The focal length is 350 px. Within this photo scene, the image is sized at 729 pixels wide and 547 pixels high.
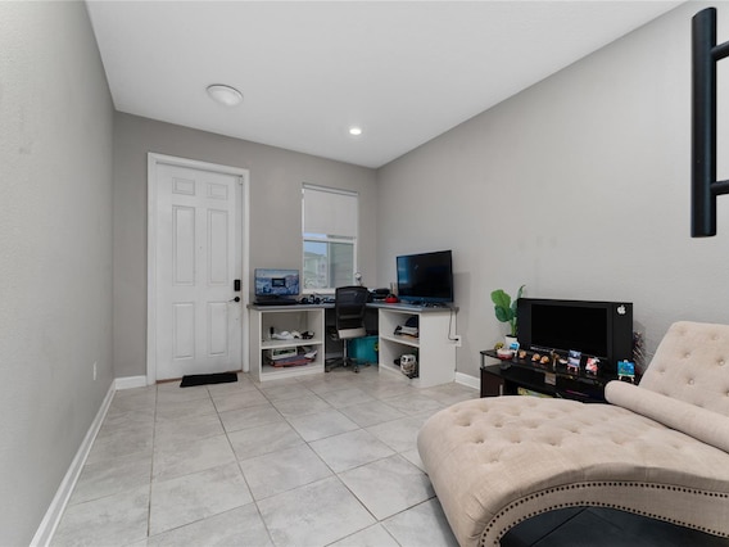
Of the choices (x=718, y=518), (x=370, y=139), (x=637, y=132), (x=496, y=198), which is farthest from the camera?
(x=370, y=139)

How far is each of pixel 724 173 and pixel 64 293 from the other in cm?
364

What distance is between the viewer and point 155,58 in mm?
2750

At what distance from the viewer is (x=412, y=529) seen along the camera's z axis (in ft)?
5.14

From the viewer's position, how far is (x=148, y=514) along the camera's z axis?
167 cm

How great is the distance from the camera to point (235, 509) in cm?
170

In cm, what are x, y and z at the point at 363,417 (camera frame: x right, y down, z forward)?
(0, 114, 279)

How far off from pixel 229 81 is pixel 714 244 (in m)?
3.64

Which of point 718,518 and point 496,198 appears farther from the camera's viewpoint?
point 496,198

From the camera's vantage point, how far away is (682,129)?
2.15 metres

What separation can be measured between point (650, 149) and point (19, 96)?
10.8 ft

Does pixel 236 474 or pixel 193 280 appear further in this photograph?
pixel 193 280

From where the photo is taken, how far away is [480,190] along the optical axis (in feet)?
11.6

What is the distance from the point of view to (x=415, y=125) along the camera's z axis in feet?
12.6

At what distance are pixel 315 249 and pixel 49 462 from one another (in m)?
3.53

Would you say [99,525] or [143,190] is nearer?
[99,525]

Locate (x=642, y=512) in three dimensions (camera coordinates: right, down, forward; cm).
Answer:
(109, 94, 138)

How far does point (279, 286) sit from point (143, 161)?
1915mm

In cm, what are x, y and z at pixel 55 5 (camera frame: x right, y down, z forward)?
(-145, -126, 167)

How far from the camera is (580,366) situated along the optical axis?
2.45 m

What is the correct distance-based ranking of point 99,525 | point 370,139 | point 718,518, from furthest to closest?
point 370,139 → point 99,525 → point 718,518

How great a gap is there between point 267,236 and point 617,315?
11.8 ft

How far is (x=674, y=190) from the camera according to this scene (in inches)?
85.8
